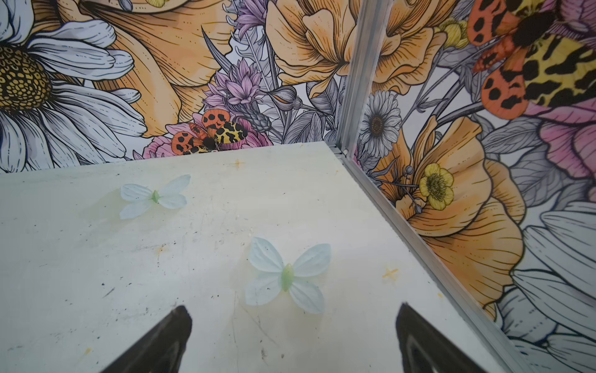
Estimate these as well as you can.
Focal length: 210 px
is the camera less than 8 cm away from the surface at column 194, row 315
[A] No
[B] Yes
[A]
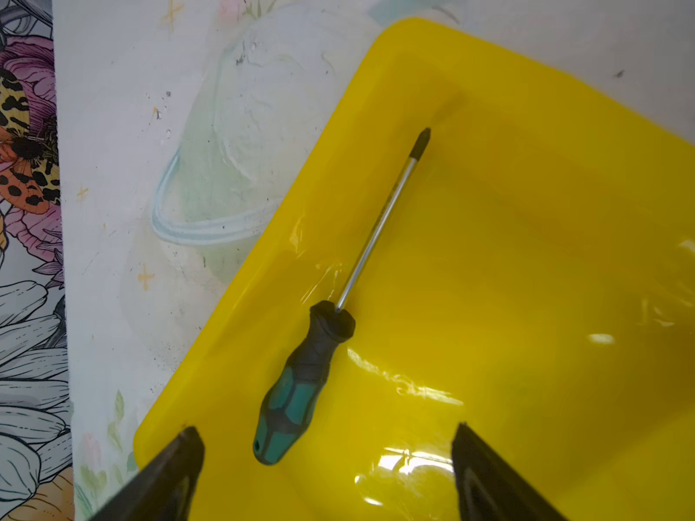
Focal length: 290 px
is the camera less than 10 cm away from the surface at column 383, row 358
[A] Yes
[B] No
[B]
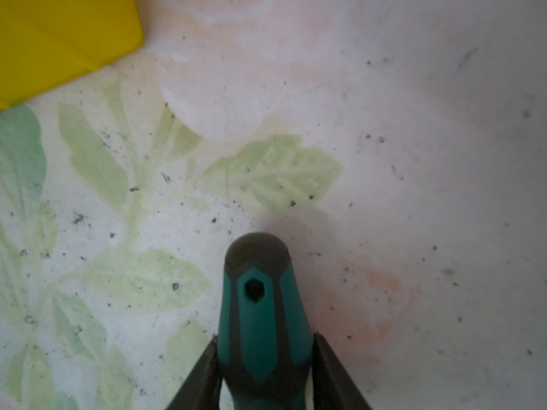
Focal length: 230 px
is the camera less than 6 cm away from the surface at column 119, row 287
[A] Yes
[B] No
[B]
